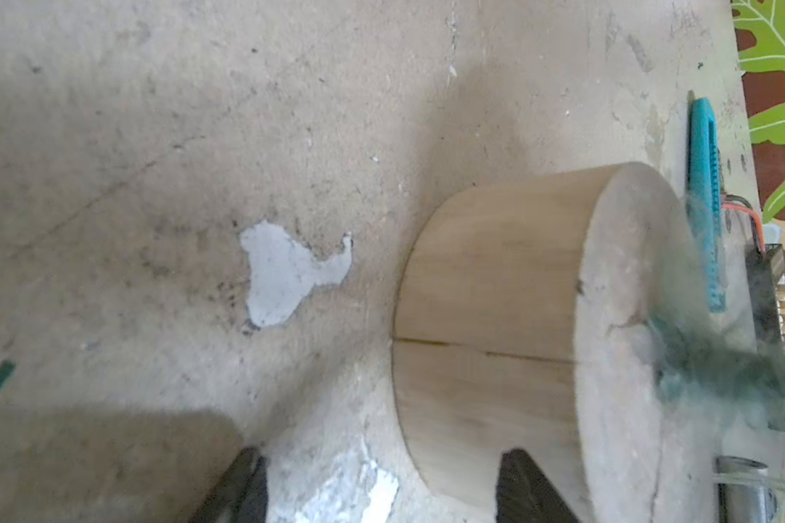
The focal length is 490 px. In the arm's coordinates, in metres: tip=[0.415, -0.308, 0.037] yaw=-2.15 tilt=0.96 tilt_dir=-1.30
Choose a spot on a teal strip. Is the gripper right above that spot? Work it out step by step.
Teal strip: at (704, 195)
Where the gripper would land: (316, 456)
Error right in the picture ≈ 0.292 m
Error up in the picture ≈ 0.096 m
Picture right, in the arm's axes = (cos(yaw), sin(yaw)) = (cos(-2.15), sin(-2.15)) = (-0.547, -0.837)
Picture up, in the arm's axes = (-sin(yaw), cos(yaw)) = (0.837, -0.547)
Move = error right × picture right + error up × picture up = 0.292 × (-0.547, -0.837) + 0.096 × (0.837, -0.547) = (-0.079, -0.297) m
Goal = tip + move = (0.415, -0.308) + (-0.079, -0.297) = (0.336, -0.605) m
Length of the move = √((-0.079)² + (-0.297)²) = 0.307 m
Lined up (within 0.02 m)? 0.307 ≥ 0.02, so no
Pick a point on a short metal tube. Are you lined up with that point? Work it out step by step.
Short metal tube: at (745, 505)
Where the gripper would land: (316, 456)
Error right in the picture ≈ 0.307 m
Error up in the picture ≈ -0.080 m
Picture right, in the arm's axes = (cos(yaw), sin(yaw)) = (cos(-2.15), sin(-2.15)) = (-0.547, -0.837)
Picture up, in the arm's axes = (-sin(yaw), cos(yaw)) = (0.837, -0.547)
Move = error right × picture right + error up × picture up = 0.307 × (-0.547, -0.837) + (-0.080) × (0.837, -0.547) = (-0.235, -0.213) m
Goal = tip + move = (0.415, -0.308) + (-0.235, -0.213) = (0.180, -0.521) m
Length of the move = √((-0.235)² + (-0.213)²) = 0.317 m
Lined up (within 0.02 m)? 0.317 ≥ 0.02, so no
